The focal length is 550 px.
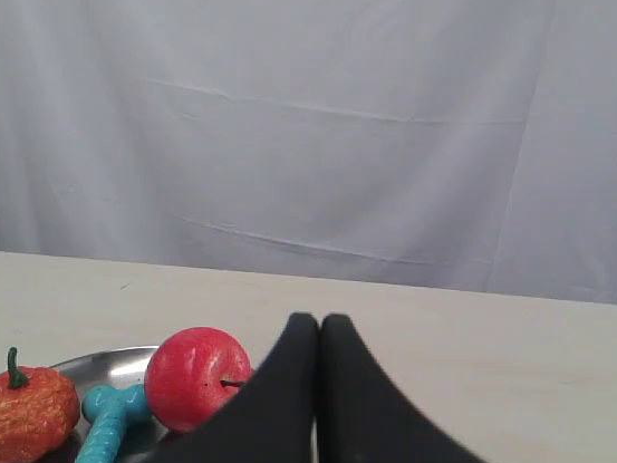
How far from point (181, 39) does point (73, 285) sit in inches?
20.09

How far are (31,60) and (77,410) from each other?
0.785 meters

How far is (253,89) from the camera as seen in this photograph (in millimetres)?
1022

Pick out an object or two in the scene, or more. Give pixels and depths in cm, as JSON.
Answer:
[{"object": "bone", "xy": [94, 442], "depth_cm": 40.4}, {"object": "plate", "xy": [107, 364], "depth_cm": 52.2}]

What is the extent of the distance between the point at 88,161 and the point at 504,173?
2.585ft

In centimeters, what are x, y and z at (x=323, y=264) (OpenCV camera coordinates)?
(3.0, 6.8, 112.4)

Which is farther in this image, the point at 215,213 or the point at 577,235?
the point at 215,213

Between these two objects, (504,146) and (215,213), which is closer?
(504,146)

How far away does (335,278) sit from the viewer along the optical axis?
3.705 ft

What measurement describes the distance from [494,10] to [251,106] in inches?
17.79

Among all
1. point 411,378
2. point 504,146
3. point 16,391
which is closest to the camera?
point 16,391

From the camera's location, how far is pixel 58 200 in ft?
3.620

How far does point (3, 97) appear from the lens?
3.346ft

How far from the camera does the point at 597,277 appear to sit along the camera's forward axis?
100.6 centimetres

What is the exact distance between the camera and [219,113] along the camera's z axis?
3.429ft

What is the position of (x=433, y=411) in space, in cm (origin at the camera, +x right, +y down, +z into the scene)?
(10.7, 15.3, 47.7)

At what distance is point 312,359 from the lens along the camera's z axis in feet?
0.312

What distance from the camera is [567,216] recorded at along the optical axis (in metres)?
0.977
